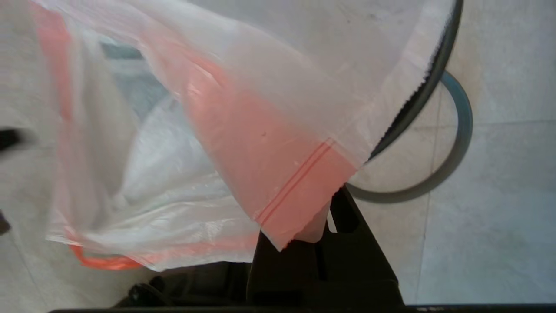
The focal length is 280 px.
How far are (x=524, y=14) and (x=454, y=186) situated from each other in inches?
10.83

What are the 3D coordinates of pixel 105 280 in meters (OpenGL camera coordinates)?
(-0.412, -0.294, -0.657)

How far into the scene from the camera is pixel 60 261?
651 mm

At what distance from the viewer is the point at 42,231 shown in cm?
62.4

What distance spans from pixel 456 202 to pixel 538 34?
28.2cm

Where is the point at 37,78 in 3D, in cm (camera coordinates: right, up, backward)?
(-43.6, 14.0, -50.1)

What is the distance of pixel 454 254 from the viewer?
54.0 centimetres

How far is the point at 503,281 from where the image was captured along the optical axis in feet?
1.802

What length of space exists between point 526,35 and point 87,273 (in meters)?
0.965

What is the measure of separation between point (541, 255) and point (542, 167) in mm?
185

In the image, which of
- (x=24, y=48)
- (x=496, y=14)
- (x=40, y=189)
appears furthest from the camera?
(x=40, y=189)

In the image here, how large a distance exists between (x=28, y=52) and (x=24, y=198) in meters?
0.315

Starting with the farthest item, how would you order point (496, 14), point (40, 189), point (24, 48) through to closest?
1. point (40, 189)
2. point (24, 48)
3. point (496, 14)

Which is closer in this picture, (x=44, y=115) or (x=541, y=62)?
(x=541, y=62)

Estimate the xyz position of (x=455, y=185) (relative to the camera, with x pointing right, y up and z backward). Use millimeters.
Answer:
(311, -52, -491)

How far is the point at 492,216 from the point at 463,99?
0.233 meters

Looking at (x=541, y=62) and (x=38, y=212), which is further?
(x=38, y=212)

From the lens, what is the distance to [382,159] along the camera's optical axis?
1.614ft

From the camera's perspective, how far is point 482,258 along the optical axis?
0.537 meters

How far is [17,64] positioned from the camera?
49.5 centimetres

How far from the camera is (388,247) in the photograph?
551 mm

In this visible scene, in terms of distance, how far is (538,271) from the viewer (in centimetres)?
53.4

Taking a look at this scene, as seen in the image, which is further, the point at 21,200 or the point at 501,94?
the point at 21,200
